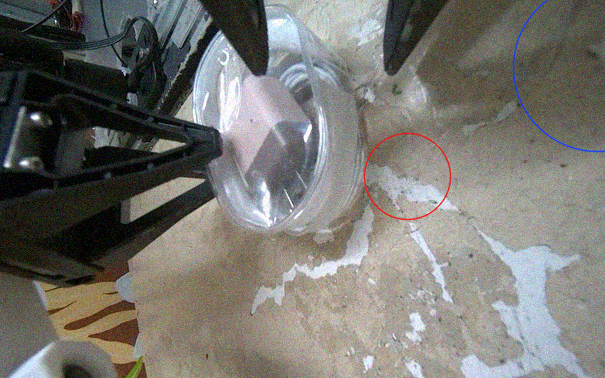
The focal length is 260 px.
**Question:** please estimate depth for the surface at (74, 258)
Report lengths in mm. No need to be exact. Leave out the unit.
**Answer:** 133

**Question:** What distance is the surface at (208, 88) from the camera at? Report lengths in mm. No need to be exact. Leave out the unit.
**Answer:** 148

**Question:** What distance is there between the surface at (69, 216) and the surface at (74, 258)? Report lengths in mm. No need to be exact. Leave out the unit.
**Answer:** 33

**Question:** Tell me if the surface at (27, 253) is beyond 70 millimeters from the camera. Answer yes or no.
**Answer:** Yes

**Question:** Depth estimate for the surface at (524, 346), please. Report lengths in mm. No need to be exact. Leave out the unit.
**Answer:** 81

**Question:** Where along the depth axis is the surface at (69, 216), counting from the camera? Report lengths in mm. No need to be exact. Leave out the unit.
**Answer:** 112

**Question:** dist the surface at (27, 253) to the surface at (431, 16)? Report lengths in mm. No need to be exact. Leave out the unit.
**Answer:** 173

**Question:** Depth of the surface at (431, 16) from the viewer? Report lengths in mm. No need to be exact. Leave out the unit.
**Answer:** 66

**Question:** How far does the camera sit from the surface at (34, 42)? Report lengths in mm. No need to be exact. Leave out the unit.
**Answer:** 296

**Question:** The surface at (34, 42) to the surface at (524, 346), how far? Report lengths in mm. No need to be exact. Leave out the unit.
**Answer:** 454

